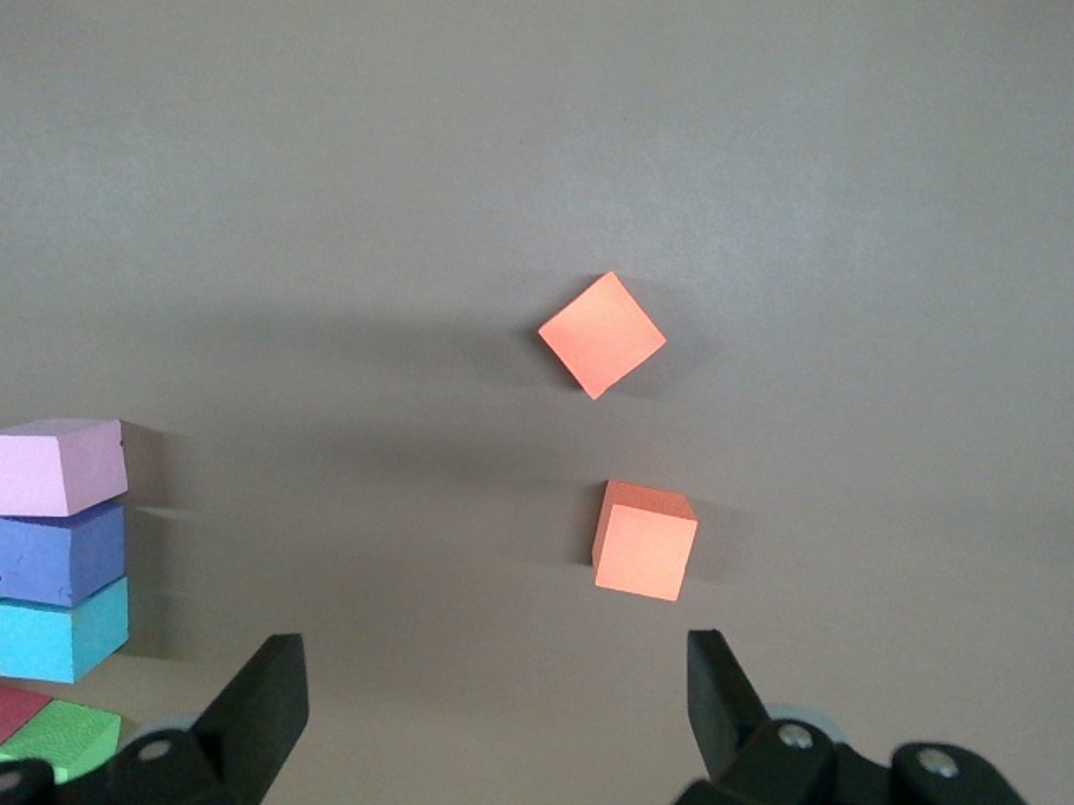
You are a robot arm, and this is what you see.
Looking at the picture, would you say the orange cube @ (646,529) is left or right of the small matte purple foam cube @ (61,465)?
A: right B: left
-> A
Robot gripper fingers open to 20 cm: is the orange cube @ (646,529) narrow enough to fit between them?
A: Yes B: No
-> A
